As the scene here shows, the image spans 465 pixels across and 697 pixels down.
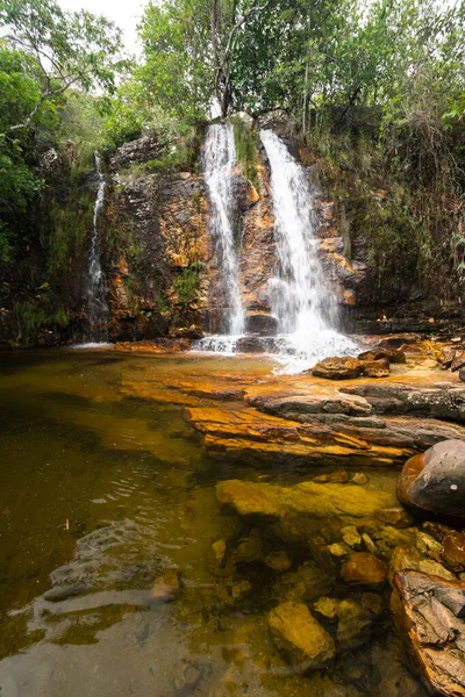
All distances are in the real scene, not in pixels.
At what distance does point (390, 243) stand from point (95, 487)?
32.7ft

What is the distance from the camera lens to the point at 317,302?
920 centimetres

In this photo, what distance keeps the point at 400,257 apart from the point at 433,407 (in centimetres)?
720

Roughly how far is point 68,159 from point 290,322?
987cm

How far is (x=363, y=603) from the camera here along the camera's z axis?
162 centimetres

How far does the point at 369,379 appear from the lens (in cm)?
469

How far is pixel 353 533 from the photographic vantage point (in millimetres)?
2084

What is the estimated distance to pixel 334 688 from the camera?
127 cm

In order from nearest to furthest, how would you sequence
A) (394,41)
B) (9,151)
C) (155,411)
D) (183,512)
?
1. (183,512)
2. (155,411)
3. (9,151)
4. (394,41)

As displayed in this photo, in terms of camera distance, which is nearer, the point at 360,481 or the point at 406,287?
the point at 360,481

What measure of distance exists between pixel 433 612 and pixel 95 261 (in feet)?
37.3

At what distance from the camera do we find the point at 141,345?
9258 mm

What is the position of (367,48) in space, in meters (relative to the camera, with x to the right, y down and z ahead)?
(4.25, -9.42, 9.67)

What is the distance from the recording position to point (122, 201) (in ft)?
34.5

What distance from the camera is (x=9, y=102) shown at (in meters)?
8.11

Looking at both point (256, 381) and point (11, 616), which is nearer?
point (11, 616)

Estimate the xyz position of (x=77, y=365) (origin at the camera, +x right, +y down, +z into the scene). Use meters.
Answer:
(-3.34, 0.36, 6.64)

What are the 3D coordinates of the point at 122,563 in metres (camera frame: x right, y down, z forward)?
(-0.64, 1.25, 1.79)

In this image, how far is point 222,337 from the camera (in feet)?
29.1

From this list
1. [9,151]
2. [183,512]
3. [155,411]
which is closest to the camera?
[183,512]

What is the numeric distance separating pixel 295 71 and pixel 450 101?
571 cm

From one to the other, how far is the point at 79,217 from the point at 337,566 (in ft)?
39.4
